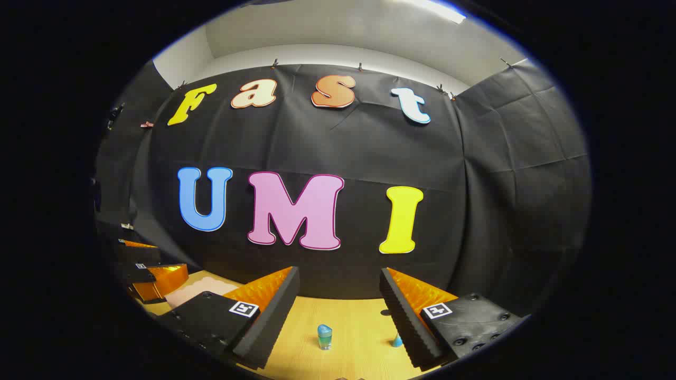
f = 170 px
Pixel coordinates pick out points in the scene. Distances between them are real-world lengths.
Q1. I want to know how far point (221, 146) is from point (322, 240).
A1. about 62.0 cm

Q2. Give me the depth of point (376, 196).
A2. about 61.6 cm

Q3. What's the 3D distance point (422, 162) to point (481, 199)?
A3. about 37.1 cm

Q4. Camera-to-point (470, 264) range?
A4. about 55.1 cm

Q5. Estimate, in the real 3D scene, the distance from point (376, 196) to point (353, 234).
A5. about 18.2 cm

Q6. Camera-to-point (481, 199) range?
A6. about 58.7 cm

Q7. What is the distance between the camera and point (422, 162)?
A7. about 64.8 cm

Q8. Depth to point (322, 240), please.
A8. about 59.3 cm

